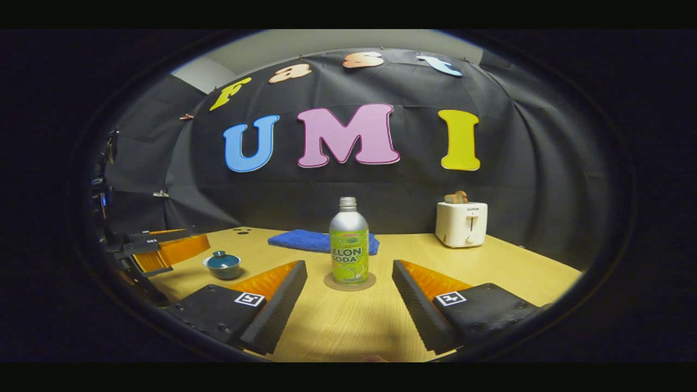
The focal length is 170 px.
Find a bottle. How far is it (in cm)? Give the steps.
Location: (348, 246)
Endpoints: (330, 241), (368, 241)
Span in the image = 368 - 330 = 38 px
Physical span: about 6.4 cm
Depth = focal length * physical span / span in the image = 170 * 6.4 / 38 = 28.6 cm
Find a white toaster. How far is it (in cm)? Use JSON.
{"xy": [461, 223], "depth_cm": 40.3}
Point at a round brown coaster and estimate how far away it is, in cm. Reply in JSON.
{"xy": [350, 287], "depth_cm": 26.5}
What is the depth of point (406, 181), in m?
0.585
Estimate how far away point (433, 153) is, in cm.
54.9
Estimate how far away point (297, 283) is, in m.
0.116
